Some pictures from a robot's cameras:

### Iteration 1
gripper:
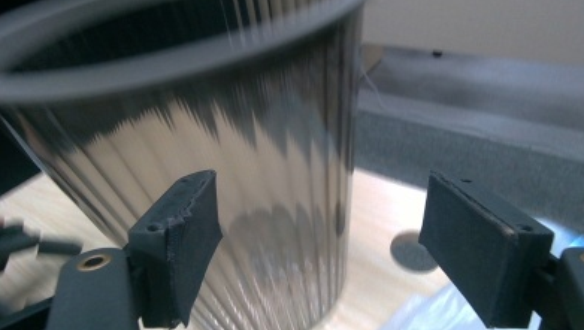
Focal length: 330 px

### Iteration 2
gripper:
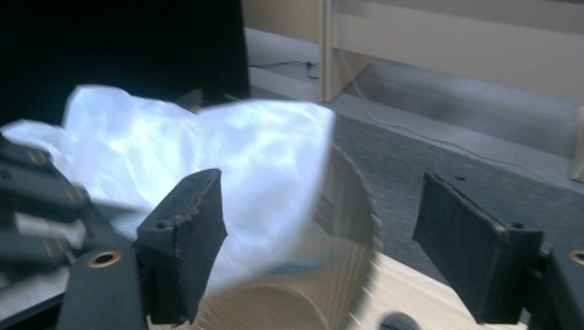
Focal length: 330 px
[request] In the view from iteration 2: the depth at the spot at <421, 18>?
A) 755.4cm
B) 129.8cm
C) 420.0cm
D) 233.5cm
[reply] B) 129.8cm
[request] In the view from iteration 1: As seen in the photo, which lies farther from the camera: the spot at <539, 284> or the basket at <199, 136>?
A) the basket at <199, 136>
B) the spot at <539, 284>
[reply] A) the basket at <199, 136>
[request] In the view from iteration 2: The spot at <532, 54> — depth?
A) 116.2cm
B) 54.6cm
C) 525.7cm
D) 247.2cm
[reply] A) 116.2cm
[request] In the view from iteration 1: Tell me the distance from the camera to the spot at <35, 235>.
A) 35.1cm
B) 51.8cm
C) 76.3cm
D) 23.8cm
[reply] A) 35.1cm
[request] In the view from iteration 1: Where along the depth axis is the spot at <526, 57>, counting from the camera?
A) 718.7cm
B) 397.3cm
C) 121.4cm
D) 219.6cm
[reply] C) 121.4cm
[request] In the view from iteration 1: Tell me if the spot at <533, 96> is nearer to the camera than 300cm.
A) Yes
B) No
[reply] A) Yes
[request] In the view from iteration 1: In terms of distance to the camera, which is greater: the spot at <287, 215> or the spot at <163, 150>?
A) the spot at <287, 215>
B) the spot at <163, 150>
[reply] A) the spot at <287, 215>
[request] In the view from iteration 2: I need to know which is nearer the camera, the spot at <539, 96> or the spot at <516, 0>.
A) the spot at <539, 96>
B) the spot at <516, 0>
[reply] B) the spot at <516, 0>
